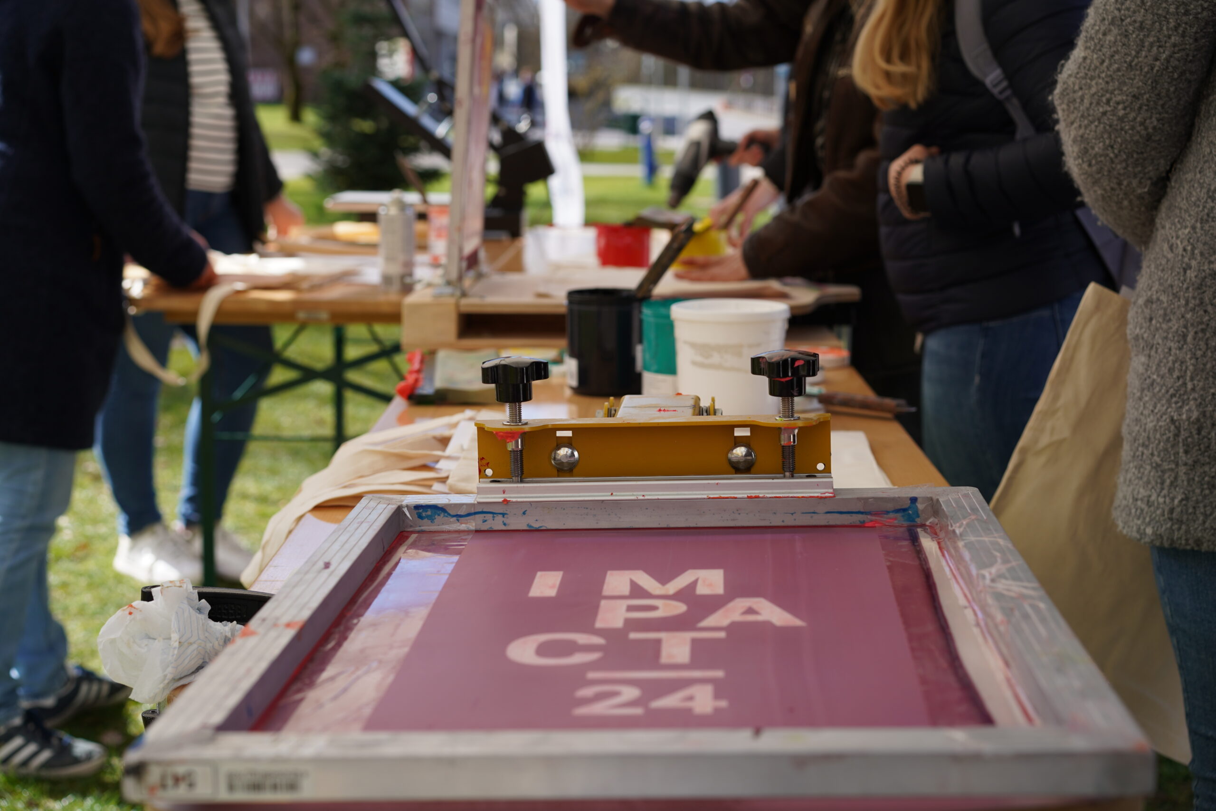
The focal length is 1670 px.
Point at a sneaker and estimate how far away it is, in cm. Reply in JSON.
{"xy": [77, 697], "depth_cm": 254.1}
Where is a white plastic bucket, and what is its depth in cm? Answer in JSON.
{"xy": [727, 350], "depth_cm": 172.5}
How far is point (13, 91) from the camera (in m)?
2.179
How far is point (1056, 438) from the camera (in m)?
1.722
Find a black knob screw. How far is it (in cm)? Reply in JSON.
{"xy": [787, 389], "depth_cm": 138.2}
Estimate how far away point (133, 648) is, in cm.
124.3
